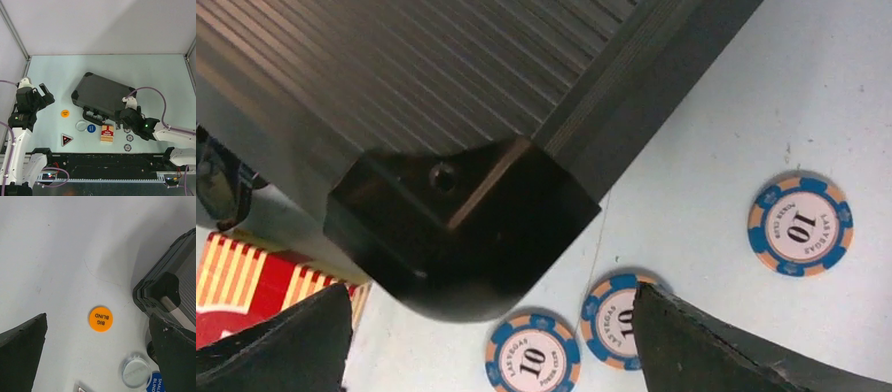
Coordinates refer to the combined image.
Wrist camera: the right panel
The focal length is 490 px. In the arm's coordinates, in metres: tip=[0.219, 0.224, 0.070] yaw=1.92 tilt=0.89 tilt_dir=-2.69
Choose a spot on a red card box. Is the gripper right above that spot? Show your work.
Red card box: pixel (248, 294)
Where the gripper would land: (490, 296)
Error right in the image ~ -0.102 m
Error up in the image ~ -0.005 m
Image right, in the arm's axes = (cos(yaw), sin(yaw)) = (cos(1.92), sin(1.92)) = (-0.342, 0.940)
Image up, in the arm's axes = (-sin(yaw), cos(yaw)) = (-0.940, -0.342)
Move = error right * image right + error up * image up = -0.102 * (-0.342, 0.940) + (-0.005) * (-0.940, -0.342) = (0.040, -0.094) m
New position = tip + move = (0.219, 0.224) + (0.040, -0.094) = (0.259, 0.130) m
Distance to move = sqrt(0.040**2 + (-0.094)**2) = 0.102 m
Lined up (within 0.02 m)? 0.102 >= 0.02, so no
